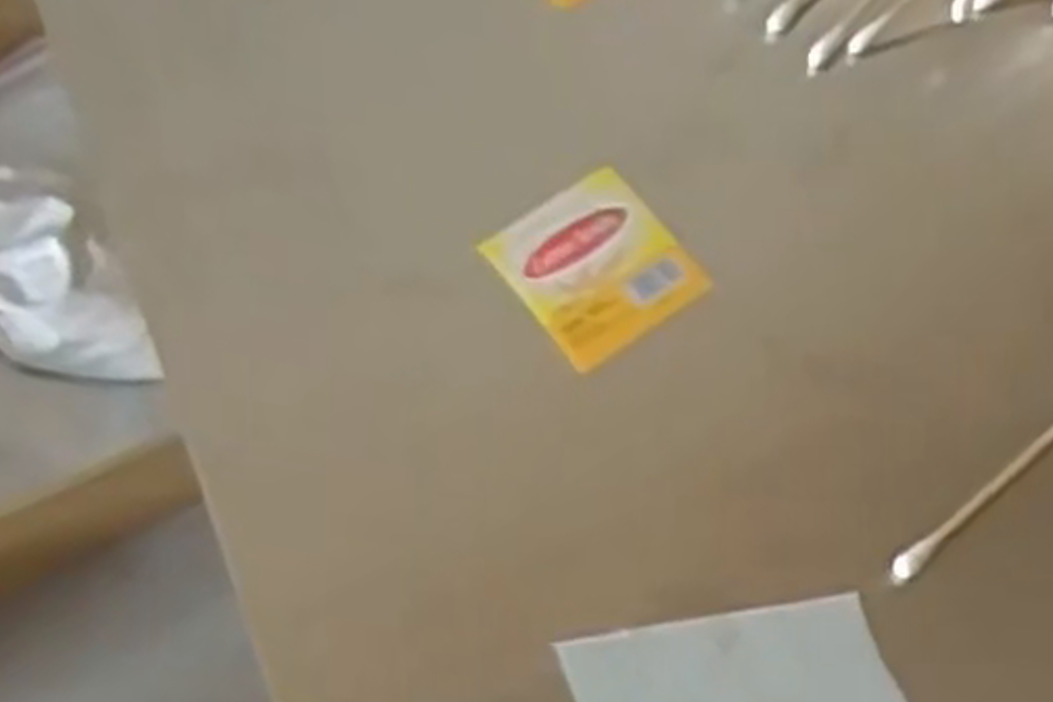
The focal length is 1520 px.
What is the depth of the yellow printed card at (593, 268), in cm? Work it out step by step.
Edges: (541, 203), (648, 332)
True span ≈ 4.0 cm
Span in pixels = √((648 − 541)² + (332 − 203)²) = 168 px
Distance = focal length × true span ÷ span in pixels = 1520 × 4.0 ÷ 168 = 36.2 cm
